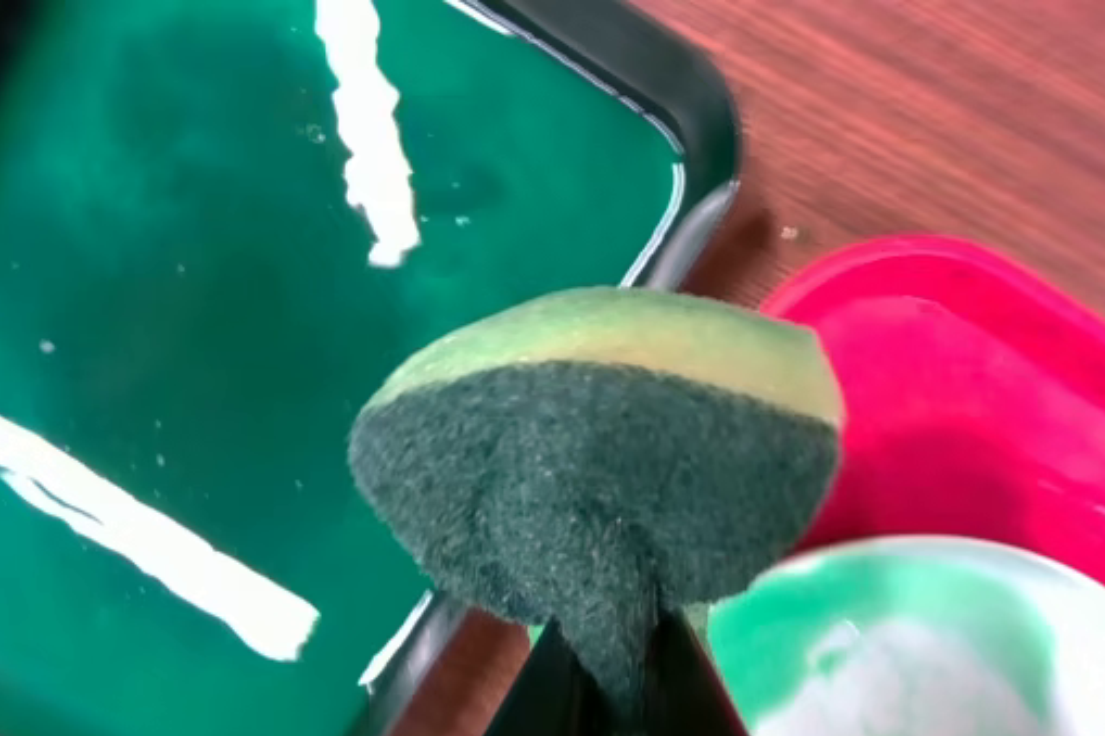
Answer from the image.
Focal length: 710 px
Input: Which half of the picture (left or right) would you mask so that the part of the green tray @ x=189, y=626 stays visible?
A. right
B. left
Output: A
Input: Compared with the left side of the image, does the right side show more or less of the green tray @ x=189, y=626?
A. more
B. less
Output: B
